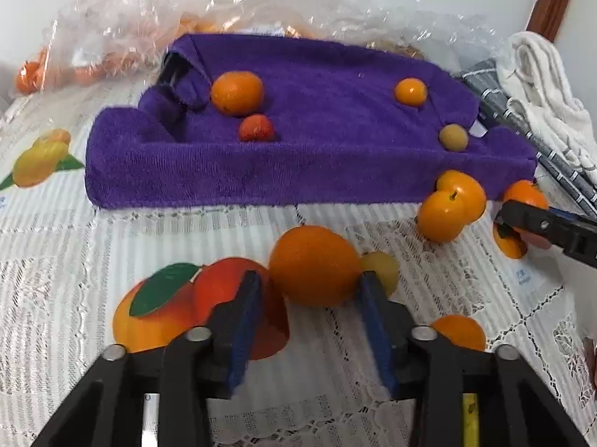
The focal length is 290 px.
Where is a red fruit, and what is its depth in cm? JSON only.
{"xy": [256, 128], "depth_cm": 17.9}
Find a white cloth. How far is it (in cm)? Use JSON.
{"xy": [529, 71], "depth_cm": 32.8}
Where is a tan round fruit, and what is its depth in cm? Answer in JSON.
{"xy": [377, 261], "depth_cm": 13.2}
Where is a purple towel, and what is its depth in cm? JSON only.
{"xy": [324, 128], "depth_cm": 22.4}
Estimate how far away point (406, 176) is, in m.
0.18
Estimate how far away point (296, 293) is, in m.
0.11
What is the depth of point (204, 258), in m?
0.14
